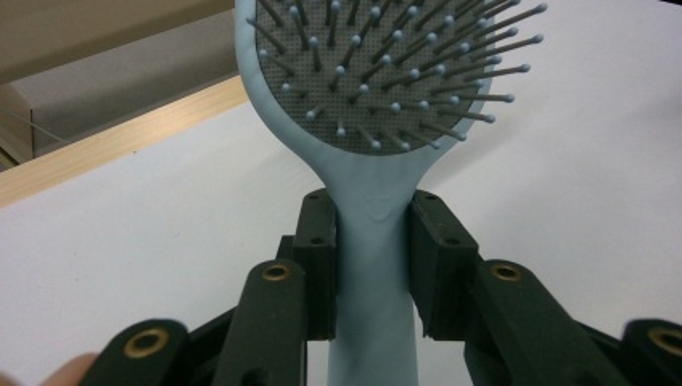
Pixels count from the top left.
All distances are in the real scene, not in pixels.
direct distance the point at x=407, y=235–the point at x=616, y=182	25 cm
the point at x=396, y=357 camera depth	9 cm
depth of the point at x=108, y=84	184 cm
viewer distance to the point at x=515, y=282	7 cm
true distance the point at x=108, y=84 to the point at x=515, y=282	226 cm
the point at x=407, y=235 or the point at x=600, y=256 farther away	The point at x=600, y=256
